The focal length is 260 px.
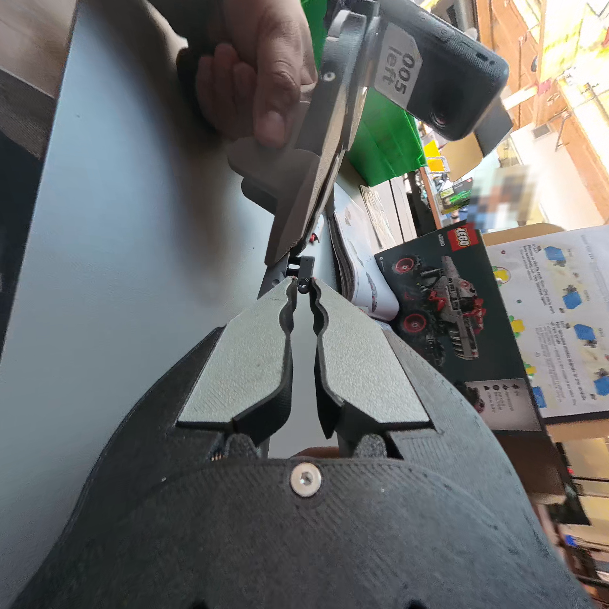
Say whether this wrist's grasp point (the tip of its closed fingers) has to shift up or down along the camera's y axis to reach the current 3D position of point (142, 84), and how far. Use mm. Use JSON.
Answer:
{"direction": "up", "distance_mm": 122}

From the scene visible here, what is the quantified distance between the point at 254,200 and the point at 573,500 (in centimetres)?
279.9

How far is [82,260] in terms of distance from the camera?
11.1 centimetres

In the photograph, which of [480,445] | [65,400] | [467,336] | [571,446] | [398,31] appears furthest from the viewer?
[571,446]

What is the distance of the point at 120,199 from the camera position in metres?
0.130

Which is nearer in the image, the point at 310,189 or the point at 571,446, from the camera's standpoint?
the point at 310,189

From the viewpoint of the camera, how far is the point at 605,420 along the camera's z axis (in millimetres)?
374

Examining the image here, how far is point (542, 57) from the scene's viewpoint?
4414 millimetres

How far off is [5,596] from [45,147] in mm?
161

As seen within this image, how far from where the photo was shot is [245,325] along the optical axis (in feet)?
0.318

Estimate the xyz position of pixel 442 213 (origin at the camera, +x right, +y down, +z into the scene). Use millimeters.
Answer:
(1057, -693, 1955)

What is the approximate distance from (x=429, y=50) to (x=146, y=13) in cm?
19.1

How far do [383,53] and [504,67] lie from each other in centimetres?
7.4

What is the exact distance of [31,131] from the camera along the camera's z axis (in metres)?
0.708

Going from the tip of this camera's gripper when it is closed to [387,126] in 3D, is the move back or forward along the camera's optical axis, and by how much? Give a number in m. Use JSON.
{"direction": "forward", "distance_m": 0.217}

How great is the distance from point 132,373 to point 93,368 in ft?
0.048

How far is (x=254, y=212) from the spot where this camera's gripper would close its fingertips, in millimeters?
92

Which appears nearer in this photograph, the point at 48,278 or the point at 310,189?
the point at 48,278

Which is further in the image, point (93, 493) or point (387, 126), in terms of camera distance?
point (387, 126)

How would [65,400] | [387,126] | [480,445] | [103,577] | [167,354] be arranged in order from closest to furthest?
[103,577] → [480,445] → [65,400] → [167,354] → [387,126]

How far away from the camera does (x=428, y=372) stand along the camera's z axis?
78 mm

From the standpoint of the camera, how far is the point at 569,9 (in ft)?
13.435

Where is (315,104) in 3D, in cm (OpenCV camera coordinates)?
(0.6, -10.2, 13.1)

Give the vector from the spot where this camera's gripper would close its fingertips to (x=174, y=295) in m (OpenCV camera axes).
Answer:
(-0.070, 0.009, -0.014)

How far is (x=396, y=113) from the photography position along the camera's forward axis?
352 millimetres

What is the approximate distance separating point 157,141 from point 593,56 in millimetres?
7835

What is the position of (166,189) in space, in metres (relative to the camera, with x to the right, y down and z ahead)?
(-0.082, -0.068, 0.152)
